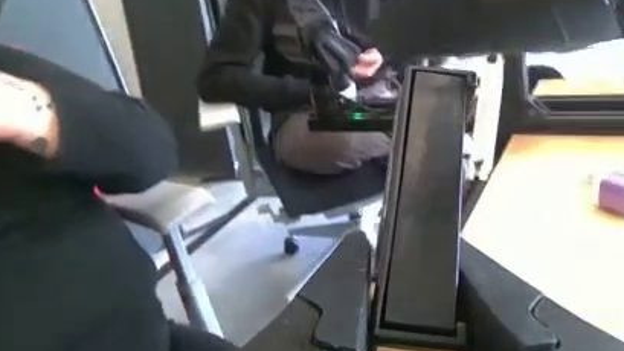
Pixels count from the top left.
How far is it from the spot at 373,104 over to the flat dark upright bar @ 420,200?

Somewhere around 60.6 cm.

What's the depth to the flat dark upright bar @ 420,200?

8.7 cm.

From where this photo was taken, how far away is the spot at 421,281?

Looks like 8.0 cm.

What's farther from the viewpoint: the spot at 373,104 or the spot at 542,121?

The spot at 373,104, by depth.

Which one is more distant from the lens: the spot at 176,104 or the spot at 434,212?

I'd go with the spot at 176,104.

